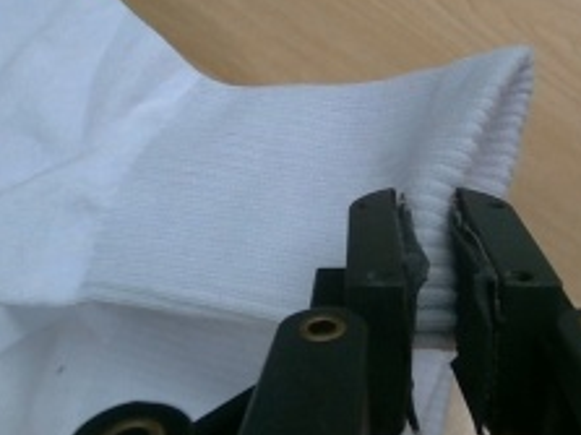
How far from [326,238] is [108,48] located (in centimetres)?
11.6

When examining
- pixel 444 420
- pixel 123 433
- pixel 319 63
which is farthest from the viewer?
pixel 319 63

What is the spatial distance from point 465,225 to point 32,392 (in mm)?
142

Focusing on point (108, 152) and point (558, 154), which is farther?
point (558, 154)

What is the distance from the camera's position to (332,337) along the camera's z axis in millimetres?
68

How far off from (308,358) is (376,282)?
14 millimetres

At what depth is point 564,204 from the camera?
18.4 cm

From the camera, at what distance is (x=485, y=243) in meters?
0.079

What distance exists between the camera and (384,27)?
24.5cm

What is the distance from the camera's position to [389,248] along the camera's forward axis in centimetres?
8.1

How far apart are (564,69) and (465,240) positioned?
16.6 centimetres

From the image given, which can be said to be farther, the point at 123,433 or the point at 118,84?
the point at 118,84

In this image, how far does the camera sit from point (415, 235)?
0.310ft

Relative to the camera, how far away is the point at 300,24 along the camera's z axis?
25.5cm

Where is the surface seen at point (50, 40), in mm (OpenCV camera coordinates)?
(-78, -59, 200)

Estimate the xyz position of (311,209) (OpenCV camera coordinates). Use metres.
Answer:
(0.005, -0.002, 0.123)

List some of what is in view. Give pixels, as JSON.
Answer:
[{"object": "sock", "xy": [256, 194]}]

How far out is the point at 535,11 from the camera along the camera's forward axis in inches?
9.19
